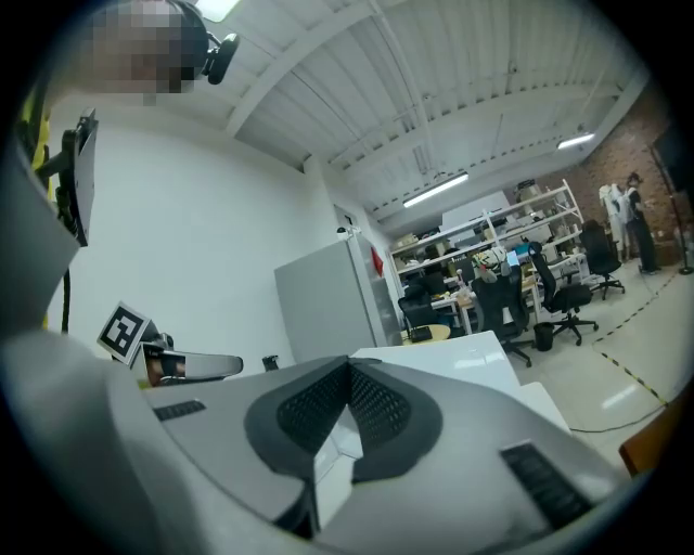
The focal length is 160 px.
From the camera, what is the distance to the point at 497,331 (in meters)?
1.30

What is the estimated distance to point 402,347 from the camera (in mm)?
484

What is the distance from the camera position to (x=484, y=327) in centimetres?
143.5

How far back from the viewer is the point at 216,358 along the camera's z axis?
0.17 metres
